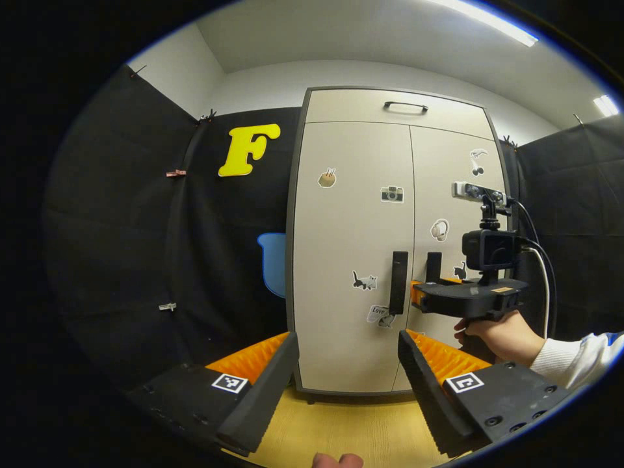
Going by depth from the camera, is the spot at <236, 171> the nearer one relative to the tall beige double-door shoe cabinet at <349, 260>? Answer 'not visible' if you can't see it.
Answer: No.
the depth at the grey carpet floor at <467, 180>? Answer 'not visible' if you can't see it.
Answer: not visible
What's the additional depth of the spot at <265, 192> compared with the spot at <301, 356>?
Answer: 16.8 inches.
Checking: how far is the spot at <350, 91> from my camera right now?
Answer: 17.8 inches.
